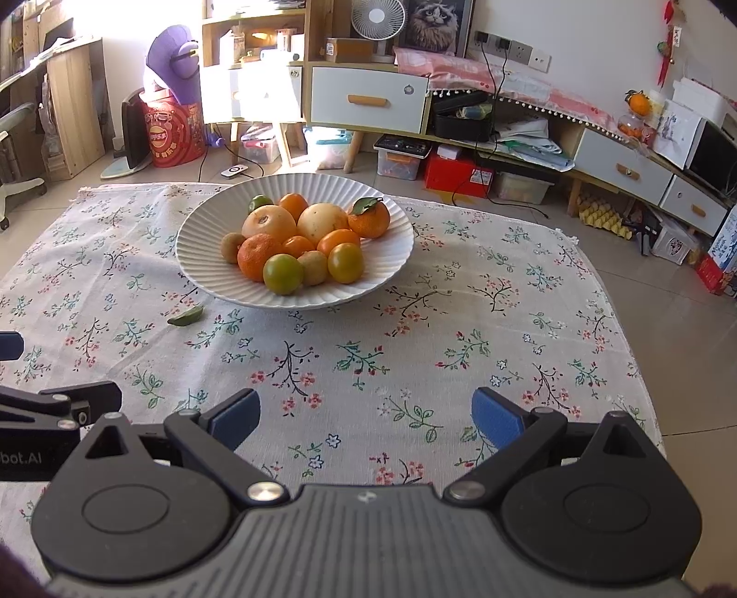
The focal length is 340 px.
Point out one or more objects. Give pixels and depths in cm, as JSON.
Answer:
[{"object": "white ribbed plate", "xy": [207, 257], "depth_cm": 26.8}, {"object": "small green lime", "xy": [260, 201], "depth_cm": 31.3}, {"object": "leafed tangerine", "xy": [369, 218], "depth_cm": 28.7}, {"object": "desk fan", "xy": [378, 20], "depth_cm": 80.0}, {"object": "red drum", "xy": [170, 134], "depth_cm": 105.9}, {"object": "purple plush toy", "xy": [177, 64], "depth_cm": 84.2}]

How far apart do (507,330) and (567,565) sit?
0.869 ft

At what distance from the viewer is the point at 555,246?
1.267ft

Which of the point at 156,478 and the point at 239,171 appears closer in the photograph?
the point at 156,478

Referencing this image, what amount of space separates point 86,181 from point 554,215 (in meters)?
2.026

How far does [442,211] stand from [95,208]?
1.626 ft

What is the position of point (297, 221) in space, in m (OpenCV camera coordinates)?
(-0.065, -0.087, 0.315)

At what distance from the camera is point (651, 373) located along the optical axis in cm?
68.6

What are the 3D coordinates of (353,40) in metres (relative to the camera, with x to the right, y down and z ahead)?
(-0.035, -0.828, 0.800)

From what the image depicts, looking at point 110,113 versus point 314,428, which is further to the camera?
point 110,113

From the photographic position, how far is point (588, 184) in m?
1.065

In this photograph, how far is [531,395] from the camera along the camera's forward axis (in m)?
0.236

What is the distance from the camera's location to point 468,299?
30.2 cm

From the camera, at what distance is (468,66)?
83.7cm

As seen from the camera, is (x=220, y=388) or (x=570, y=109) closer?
(x=220, y=388)

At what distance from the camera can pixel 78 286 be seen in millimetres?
274

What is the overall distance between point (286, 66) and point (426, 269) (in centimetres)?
95.2

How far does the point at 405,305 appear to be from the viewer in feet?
0.945
